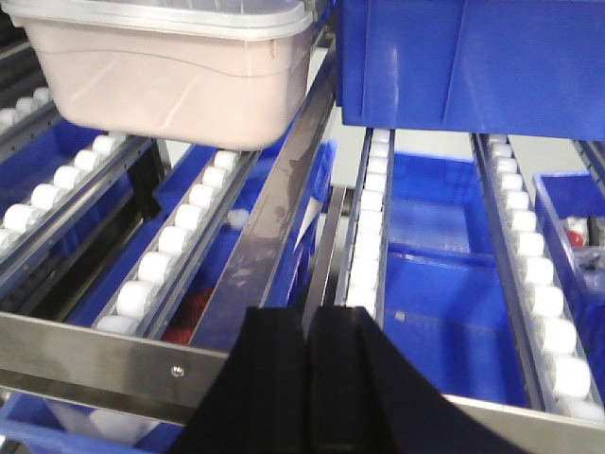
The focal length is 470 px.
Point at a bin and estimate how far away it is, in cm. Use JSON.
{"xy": [169, 81], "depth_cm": 47.8}
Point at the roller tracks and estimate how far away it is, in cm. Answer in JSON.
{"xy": [370, 237], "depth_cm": 42.8}
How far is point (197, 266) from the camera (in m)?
0.43
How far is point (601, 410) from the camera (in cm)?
29.2
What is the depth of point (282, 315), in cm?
10.8
